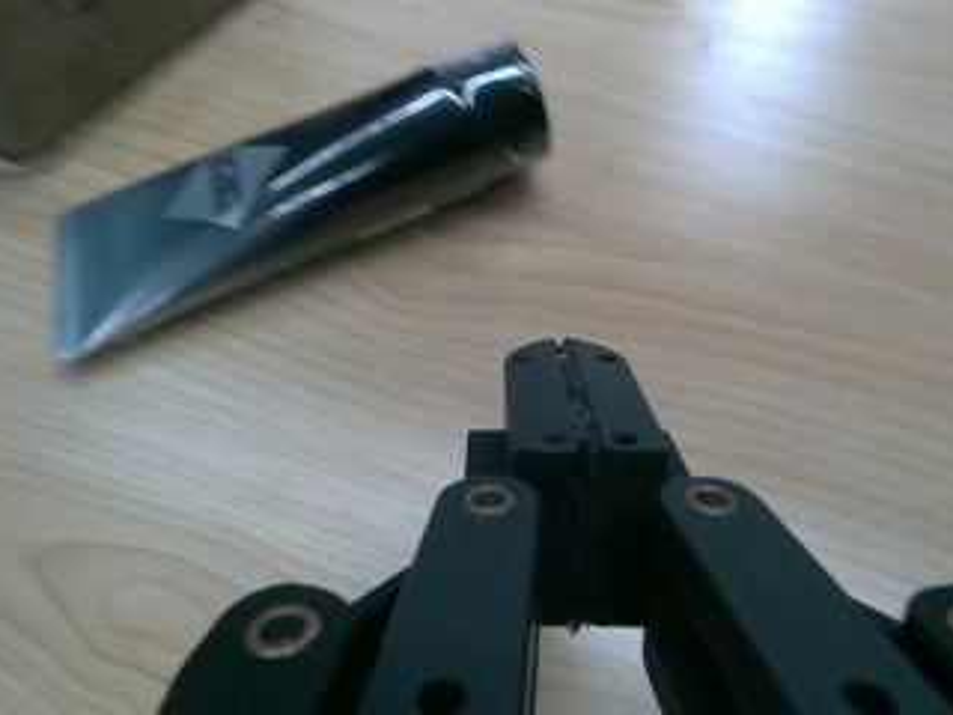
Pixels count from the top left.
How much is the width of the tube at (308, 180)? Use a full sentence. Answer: Side to side, the width of the tube at (308, 180) is about 38 millimeters.
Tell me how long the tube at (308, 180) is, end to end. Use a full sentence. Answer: Based on the photo, the length of the tube at (308, 180) is estimated at 141 millimeters.
